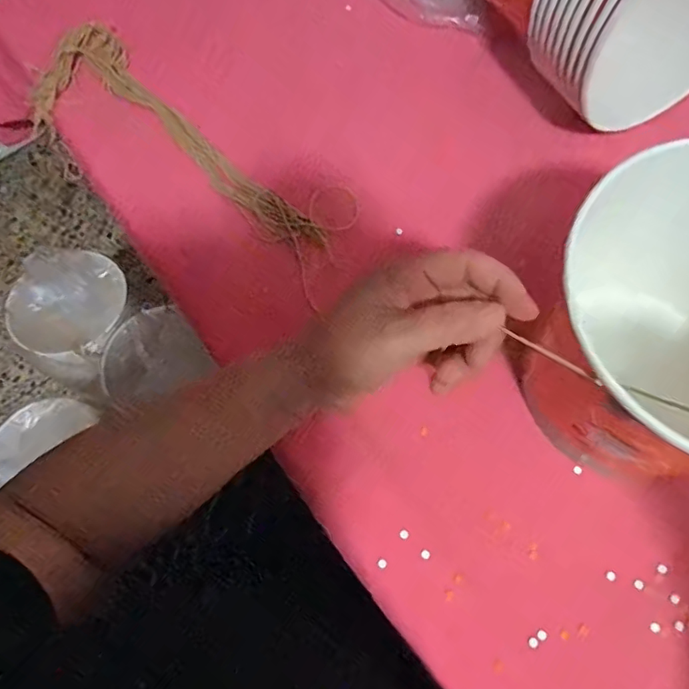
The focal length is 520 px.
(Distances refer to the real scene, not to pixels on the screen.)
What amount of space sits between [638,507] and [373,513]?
164 mm

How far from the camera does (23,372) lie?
1.184 metres

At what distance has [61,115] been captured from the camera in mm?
464

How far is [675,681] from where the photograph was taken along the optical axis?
288mm

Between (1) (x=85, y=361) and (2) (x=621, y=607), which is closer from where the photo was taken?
(2) (x=621, y=607)

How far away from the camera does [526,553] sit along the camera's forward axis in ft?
1.042

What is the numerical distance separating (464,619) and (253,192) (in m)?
0.324

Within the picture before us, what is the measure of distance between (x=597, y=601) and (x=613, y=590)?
0.040ft

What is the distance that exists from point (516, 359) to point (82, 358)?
0.606m

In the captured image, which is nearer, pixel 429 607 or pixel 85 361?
pixel 429 607

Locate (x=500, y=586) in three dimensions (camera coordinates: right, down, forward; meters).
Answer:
(0.094, 0.146, 0.311)

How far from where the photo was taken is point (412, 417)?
0.347 m

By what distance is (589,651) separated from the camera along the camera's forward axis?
295 mm

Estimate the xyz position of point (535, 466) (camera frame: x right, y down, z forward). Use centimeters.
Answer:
(12.4, 7.9, 33.5)

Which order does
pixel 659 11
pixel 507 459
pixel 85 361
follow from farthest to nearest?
pixel 85 361 → pixel 659 11 → pixel 507 459

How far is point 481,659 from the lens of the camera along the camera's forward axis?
0.972 feet

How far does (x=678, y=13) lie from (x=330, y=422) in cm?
43.9

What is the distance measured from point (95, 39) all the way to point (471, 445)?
47.0 cm

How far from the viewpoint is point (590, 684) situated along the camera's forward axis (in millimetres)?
288

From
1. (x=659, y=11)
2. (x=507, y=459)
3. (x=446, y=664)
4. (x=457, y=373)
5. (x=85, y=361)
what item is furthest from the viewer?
(x=85, y=361)

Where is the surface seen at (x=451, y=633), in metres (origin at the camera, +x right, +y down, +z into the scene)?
(0.063, 0.169, 0.302)

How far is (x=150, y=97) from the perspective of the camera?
17.25 inches

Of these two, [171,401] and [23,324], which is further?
[23,324]
